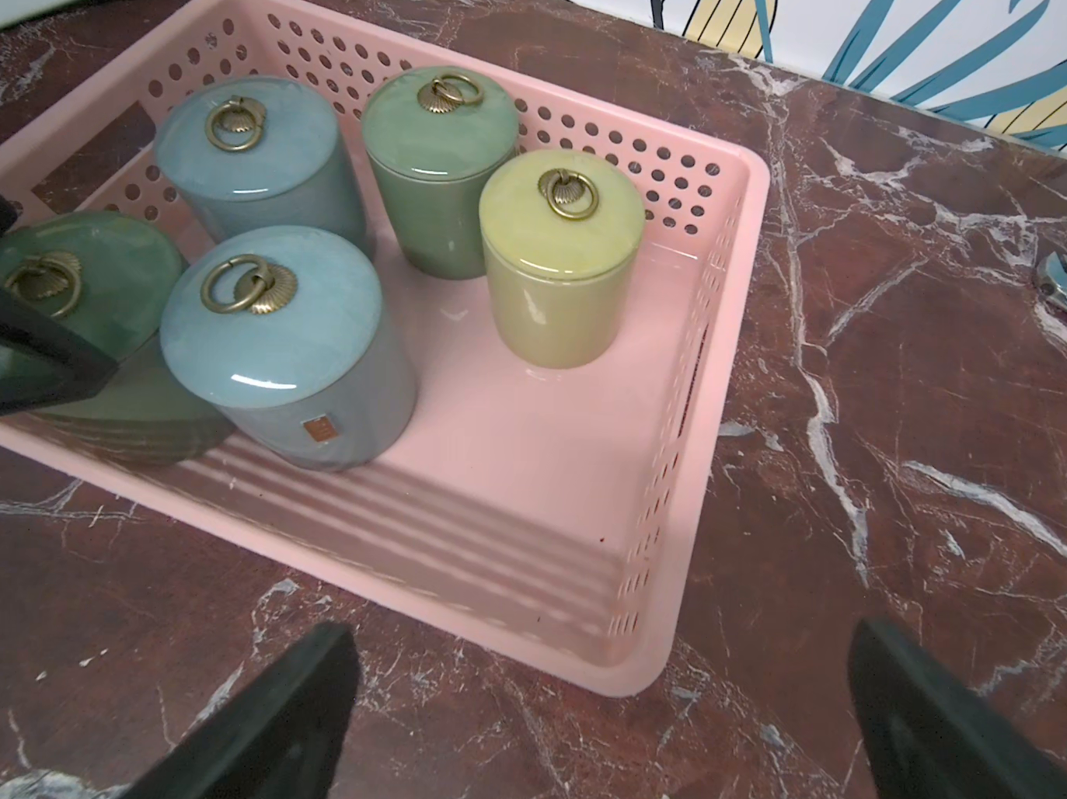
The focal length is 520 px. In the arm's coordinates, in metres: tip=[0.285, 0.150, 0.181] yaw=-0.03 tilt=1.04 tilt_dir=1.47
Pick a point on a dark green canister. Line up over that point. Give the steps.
Dark green canister: at (109, 269)
Where the gripper would land: (570, 673)
Error right in the image ≈ -0.186 m
Error up in the image ≈ 0.123 m
Image right, in the arm's axes = (cos(yaw), sin(yaw)) = (cos(-0.03), sin(-0.03)) = (1.000, -0.030)
Image up, in the arm's axes = (-sin(yaw), cos(yaw)) = (0.030, 1.000)
Move = error right · image right + error up · image up = -0.186 · (1.000, -0.030) + 0.123 · (0.030, 1.000) = (-0.182, 0.129) m
Goal = tip + move = (0.285, 0.150) + (-0.182, 0.129) = (0.103, 0.279) m
Length of the move = √((-0.182)² + 0.129²) = 0.223 m
Lined up before moving (within 0.02 m)? 0.223 ≥ 0.02, so no
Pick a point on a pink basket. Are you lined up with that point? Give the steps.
Pink basket: at (749, 211)
Where the gripper would land: (570, 673)
Error right in the image ≈ 0.083 m
Error up in the image ≈ 0.195 m
Image right, in the arm's axes = (cos(yaw), sin(yaw)) = (cos(-0.03), sin(-0.03)) = (1.000, -0.030)
Image up, in the arm's axes = (-sin(yaw), cos(yaw)) = (0.030, 1.000)
Move = error right · image right + error up · image up = 0.083 · (1.000, -0.030) + 0.195 · (0.030, 1.000) = (0.089, 0.193) m
Goal = tip + move = (0.285, 0.150) + (0.089, 0.193) = (0.374, 0.343) m
Length of the move = √(0.089² + 0.193²) = 0.213 m
Lined up (within 0.02 m)? 0.213 ≥ 0.02, so no
